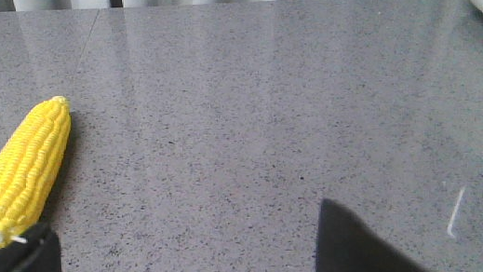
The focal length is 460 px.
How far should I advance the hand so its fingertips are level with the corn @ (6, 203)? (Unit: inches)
About 7.1 in.

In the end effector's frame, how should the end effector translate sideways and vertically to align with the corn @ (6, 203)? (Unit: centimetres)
Move 12.6 cm left and 9.0 cm down.

